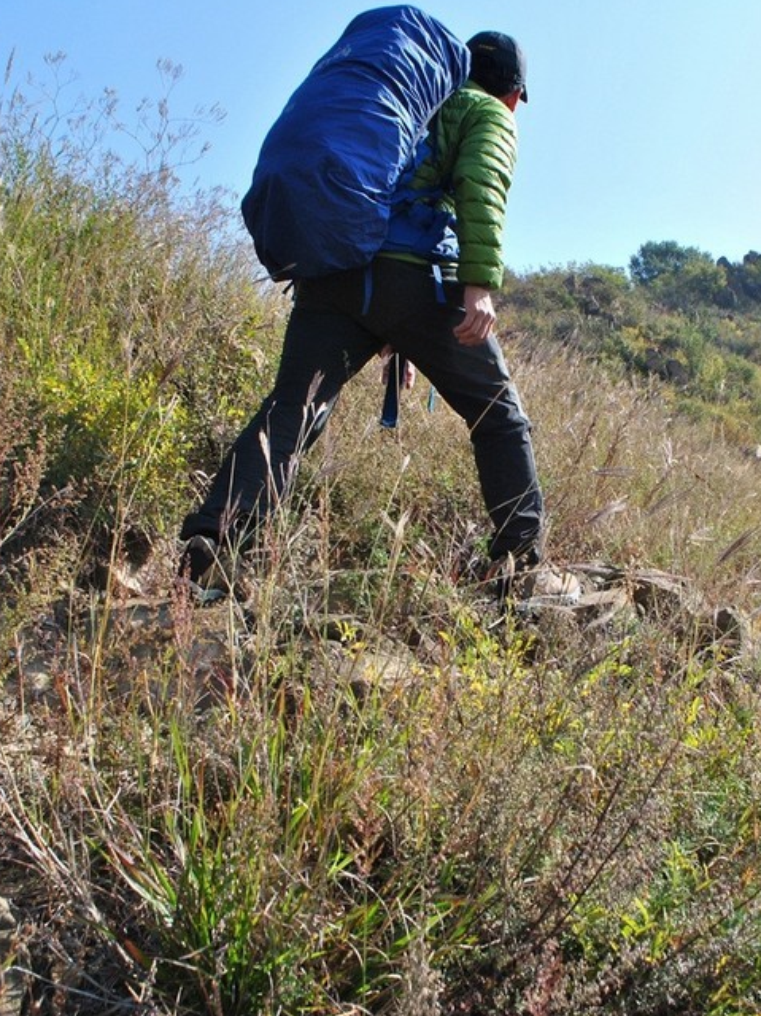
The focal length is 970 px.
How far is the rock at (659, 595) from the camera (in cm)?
300.6
